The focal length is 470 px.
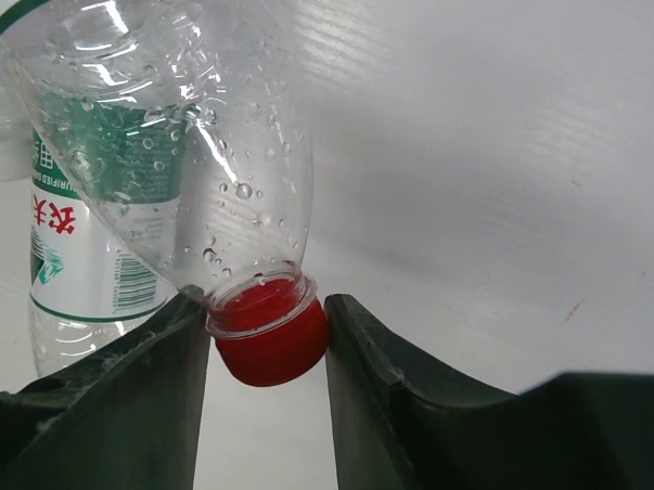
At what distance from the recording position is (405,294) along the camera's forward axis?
0.25 meters

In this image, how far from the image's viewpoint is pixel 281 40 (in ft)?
0.70

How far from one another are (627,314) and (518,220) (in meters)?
0.08

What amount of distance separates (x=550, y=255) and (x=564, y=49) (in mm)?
96

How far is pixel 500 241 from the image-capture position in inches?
9.55

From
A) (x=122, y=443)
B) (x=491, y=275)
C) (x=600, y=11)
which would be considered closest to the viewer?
(x=122, y=443)

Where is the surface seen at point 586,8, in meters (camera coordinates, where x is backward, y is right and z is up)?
(-0.211, 0.110, 0.102)

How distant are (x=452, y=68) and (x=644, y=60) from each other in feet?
0.27

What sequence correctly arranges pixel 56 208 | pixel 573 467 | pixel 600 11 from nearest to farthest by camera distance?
1. pixel 573 467
2. pixel 56 208
3. pixel 600 11

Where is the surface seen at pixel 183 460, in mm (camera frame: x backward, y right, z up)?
(-97, -31, -46)

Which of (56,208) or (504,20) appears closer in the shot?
(56,208)

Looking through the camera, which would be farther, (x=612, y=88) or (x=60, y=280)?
(x=612, y=88)

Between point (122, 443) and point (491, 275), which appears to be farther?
point (491, 275)

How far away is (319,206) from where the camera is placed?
237 millimetres

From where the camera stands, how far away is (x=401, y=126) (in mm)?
225

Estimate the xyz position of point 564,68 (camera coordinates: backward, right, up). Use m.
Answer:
(-0.218, 0.105, 0.078)

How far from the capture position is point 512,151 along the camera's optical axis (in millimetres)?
229

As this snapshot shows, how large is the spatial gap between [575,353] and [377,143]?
0.506ft

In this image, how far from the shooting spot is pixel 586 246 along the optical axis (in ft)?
0.80

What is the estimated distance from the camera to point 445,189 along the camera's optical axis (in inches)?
9.23

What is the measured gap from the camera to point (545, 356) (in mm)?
262

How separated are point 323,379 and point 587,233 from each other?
0.15 meters
